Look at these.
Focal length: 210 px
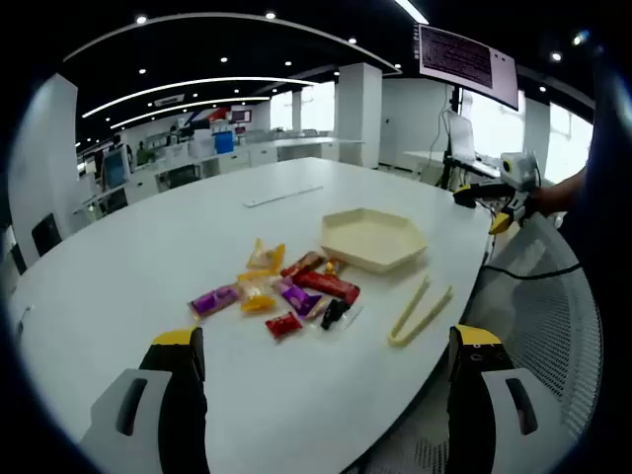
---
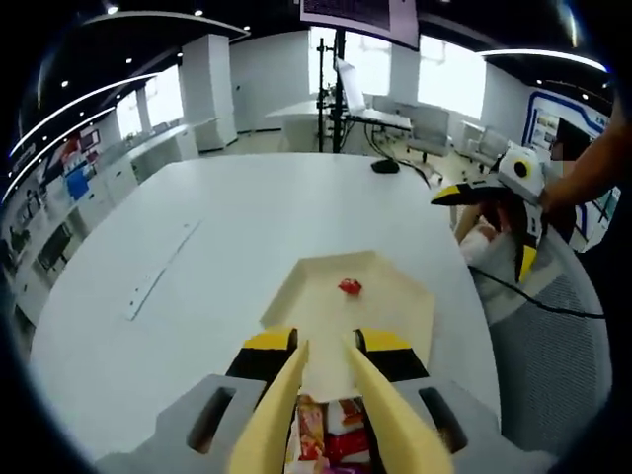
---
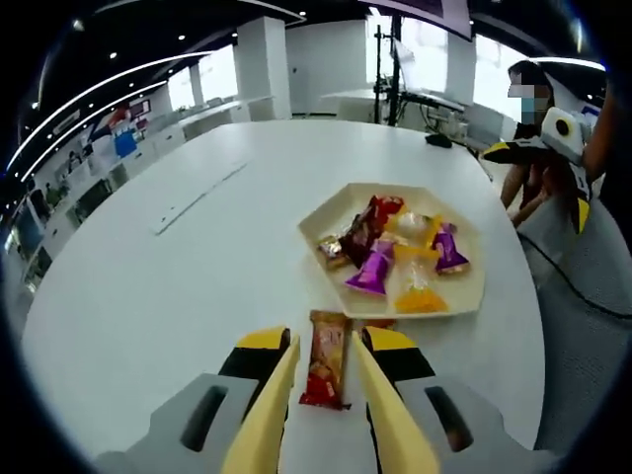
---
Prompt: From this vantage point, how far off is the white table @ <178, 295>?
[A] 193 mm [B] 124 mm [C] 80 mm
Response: [A]

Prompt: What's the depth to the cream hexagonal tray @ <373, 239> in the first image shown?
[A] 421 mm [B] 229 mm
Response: [A]

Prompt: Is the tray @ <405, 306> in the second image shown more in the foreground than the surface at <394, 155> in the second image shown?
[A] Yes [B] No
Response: [A]

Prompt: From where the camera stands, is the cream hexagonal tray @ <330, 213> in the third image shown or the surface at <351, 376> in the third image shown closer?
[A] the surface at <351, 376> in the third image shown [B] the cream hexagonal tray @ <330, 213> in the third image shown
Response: [A]

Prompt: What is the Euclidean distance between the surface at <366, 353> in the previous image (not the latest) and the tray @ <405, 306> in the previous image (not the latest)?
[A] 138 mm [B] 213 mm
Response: [B]

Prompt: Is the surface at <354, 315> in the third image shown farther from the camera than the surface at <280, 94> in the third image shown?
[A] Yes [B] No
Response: [B]

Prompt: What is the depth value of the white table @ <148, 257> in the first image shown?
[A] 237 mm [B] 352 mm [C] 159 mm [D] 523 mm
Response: [B]

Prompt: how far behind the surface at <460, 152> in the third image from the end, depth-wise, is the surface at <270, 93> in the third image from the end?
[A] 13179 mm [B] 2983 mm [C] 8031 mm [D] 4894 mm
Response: [D]

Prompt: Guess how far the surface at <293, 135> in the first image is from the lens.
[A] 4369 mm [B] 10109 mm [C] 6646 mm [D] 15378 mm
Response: [A]

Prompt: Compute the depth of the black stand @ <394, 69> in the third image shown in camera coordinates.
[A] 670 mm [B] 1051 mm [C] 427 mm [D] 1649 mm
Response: [A]

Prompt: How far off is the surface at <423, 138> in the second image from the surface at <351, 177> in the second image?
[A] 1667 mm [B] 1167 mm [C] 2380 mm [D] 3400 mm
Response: [C]

